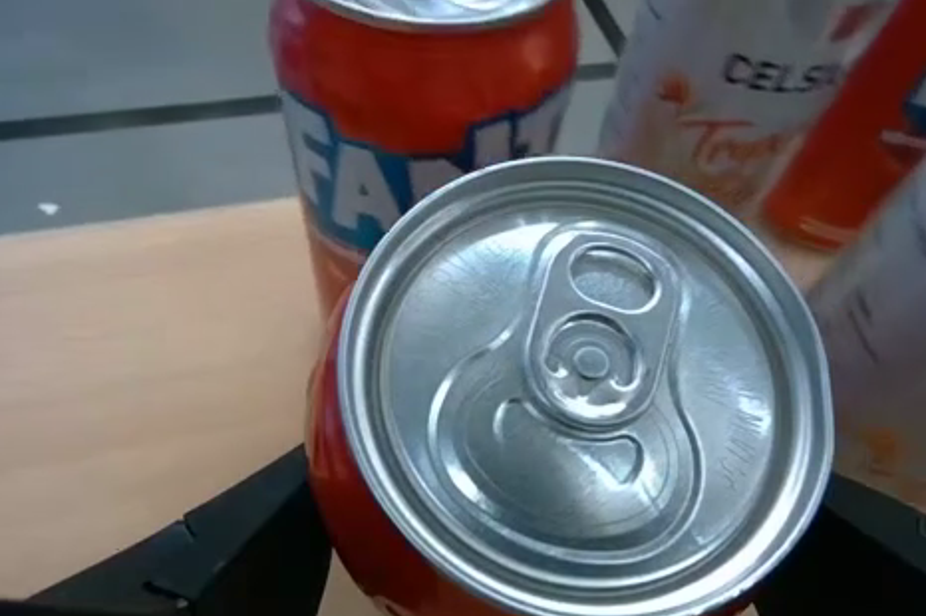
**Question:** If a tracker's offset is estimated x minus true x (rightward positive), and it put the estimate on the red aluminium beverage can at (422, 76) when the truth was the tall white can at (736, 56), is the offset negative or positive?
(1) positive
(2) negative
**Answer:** 2

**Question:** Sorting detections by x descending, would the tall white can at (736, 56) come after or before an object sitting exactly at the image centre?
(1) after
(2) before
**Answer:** 2

